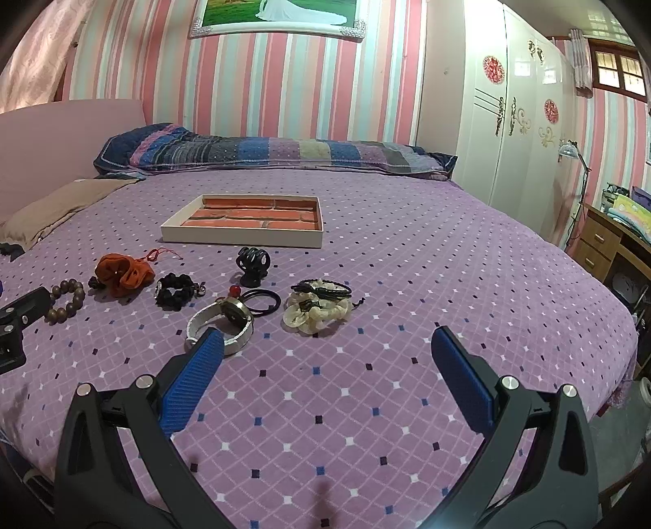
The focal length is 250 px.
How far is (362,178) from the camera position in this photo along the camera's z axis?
1171 mm

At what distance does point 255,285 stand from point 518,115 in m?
2.10

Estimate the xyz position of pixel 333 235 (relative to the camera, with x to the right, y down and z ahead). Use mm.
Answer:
(18, -50, 543)

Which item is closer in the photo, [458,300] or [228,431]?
[228,431]

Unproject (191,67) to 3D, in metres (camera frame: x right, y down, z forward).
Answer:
(-1.051, -1.509, 1.336)

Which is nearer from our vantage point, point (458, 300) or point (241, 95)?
point (458, 300)

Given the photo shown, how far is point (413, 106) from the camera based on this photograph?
5.698ft

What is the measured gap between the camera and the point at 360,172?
1.32 m

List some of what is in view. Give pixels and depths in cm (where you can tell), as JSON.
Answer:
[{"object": "watch", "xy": [221, 326]}, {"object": "white wardrobe", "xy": [516, 134], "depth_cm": 129.9}, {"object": "wooden desk", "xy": [610, 244]}]

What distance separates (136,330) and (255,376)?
16.7 cm

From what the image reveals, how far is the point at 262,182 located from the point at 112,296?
0.78 meters

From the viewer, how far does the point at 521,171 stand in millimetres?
1451

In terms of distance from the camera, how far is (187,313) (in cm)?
28.2

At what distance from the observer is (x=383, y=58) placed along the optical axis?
150.8cm

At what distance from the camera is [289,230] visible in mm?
459

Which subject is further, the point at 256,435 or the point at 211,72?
the point at 211,72

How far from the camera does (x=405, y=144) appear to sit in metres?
1.90

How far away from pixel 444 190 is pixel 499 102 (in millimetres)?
946
